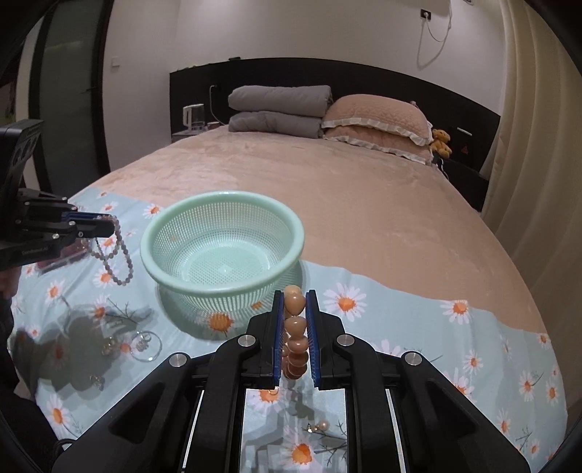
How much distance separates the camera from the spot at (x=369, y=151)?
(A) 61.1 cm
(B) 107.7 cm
B
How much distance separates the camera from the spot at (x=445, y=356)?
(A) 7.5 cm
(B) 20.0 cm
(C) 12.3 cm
B
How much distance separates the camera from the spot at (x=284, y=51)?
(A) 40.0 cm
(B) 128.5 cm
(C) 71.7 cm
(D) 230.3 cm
B
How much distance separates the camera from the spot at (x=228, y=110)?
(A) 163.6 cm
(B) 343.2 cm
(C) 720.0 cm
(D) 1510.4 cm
A
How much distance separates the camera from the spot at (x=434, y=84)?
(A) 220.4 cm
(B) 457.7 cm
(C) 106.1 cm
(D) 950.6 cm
C
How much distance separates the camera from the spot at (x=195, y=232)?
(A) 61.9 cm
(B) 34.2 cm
B
